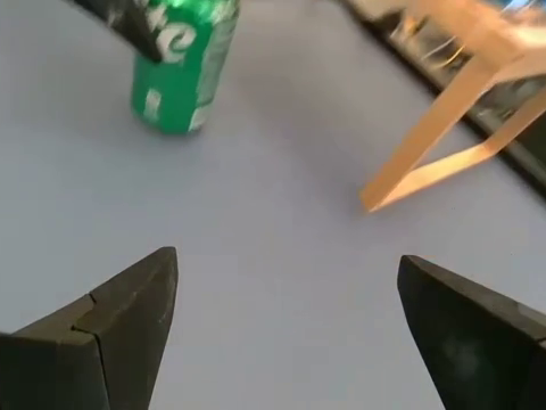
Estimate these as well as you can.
the wooden leg at (x=472, y=81) distance to camera: 0.234 meters
L/R offset from the fingertips to the wooden leg at (x=472, y=81): Right by 0.126 meters
tool tip to the green can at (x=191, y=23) along axis: 0.167 meters
side offset from the gripper to the green can: Left by 0.055 meters
